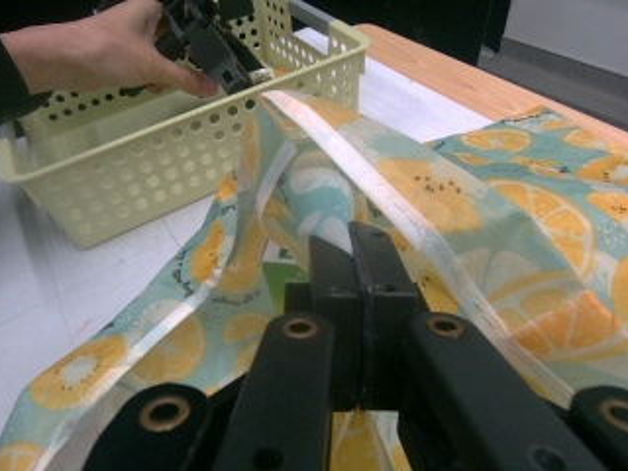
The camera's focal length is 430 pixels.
What's the camera's distance to the surface at x=142, y=411, in cm?
Answer:
5.7 cm
Distance between the surface at x=540, y=50 and the surface at x=142, y=411 please
(Unit: cm)
Answer:
186.7 cm
What distance is the surface at x=191, y=187 from the camera at, in cm?
Answer:
35.0 cm
Next, the distance between the surface at x=438, y=95 and the surface at x=99, y=106. (Unit: cm)
Answer:
36.3 cm
Distance from camera: which is greater, the surface at x=540, y=50 or the surface at x=438, y=95?
Answer:
the surface at x=540, y=50
